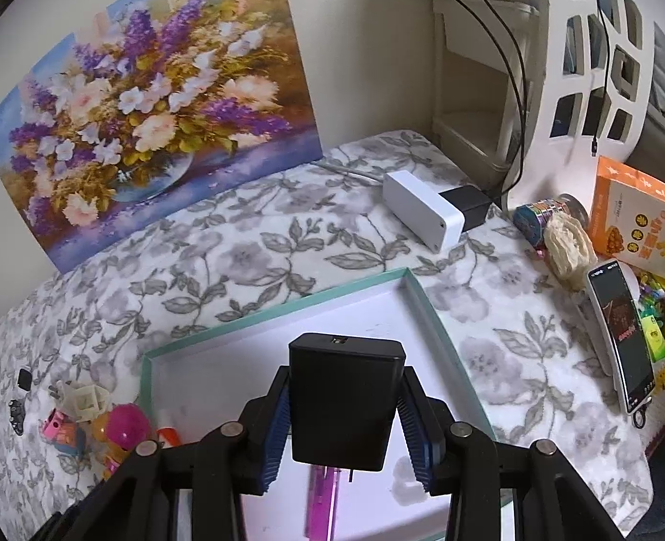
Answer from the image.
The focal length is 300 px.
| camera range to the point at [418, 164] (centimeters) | 42.9 |
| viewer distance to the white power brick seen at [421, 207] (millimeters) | 309 |
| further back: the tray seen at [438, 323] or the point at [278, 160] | point at [278, 160] |
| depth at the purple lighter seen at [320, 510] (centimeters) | 17.0 |
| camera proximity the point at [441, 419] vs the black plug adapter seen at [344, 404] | point at [441, 419] |
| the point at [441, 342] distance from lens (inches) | 9.4 |
